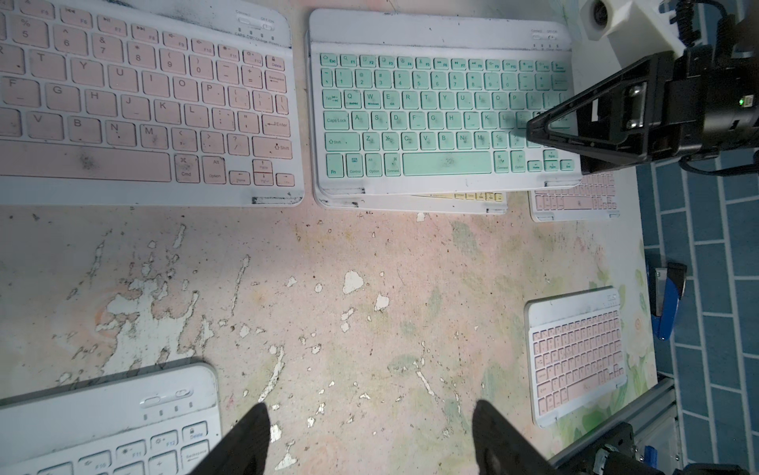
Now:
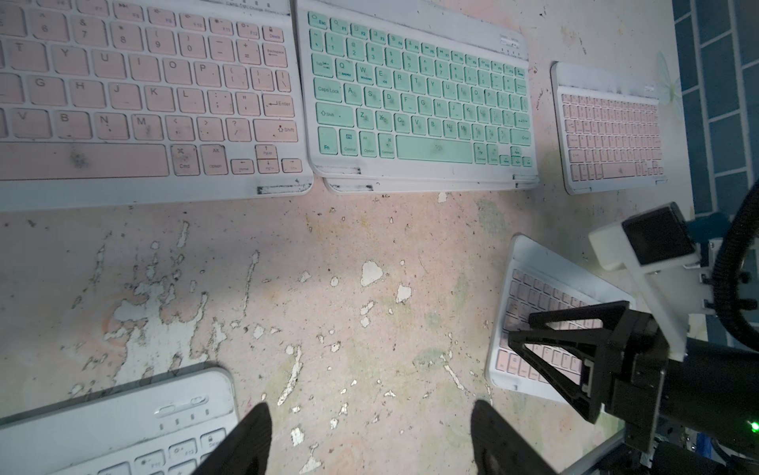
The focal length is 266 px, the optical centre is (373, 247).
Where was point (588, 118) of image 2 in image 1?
hidden
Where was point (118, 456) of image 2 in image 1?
[100, 444]
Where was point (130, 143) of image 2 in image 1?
[137, 150]
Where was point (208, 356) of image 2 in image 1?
[194, 352]
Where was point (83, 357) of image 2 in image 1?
[74, 347]
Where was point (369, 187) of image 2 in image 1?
[354, 203]
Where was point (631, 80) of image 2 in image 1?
hidden
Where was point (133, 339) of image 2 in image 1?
[124, 332]
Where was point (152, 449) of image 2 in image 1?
[135, 439]
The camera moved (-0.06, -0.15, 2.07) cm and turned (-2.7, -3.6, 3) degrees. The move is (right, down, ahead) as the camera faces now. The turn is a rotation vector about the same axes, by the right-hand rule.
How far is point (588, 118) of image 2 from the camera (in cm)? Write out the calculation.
Match in image 1: hidden, so can't triangulate
Estimated depth ≈ 33.8 cm
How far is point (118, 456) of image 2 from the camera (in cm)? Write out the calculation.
Match in image 1: (100, 444)
Lens distortion: small, but non-square pixels can throw off triangulation
Estimated depth ≈ 15.3 cm
